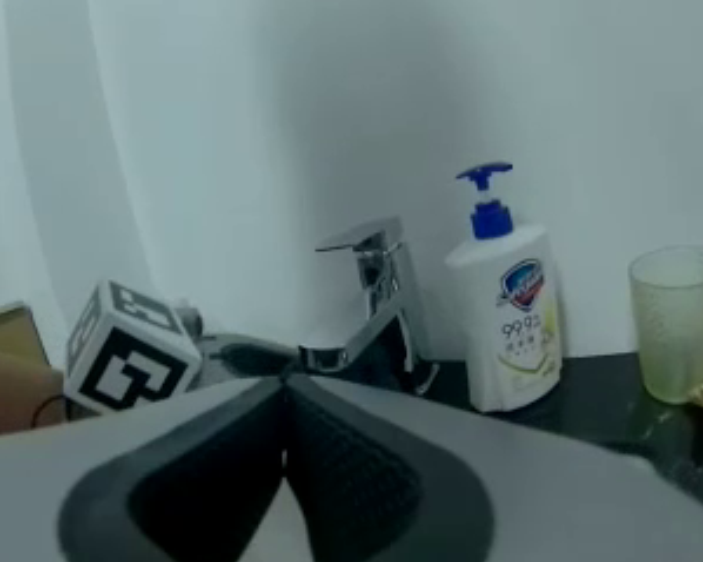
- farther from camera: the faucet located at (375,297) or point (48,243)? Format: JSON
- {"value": "point (48,243)"}
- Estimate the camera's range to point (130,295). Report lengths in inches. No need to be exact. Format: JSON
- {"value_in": 8}
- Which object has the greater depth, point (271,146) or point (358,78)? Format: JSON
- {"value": "point (271,146)"}
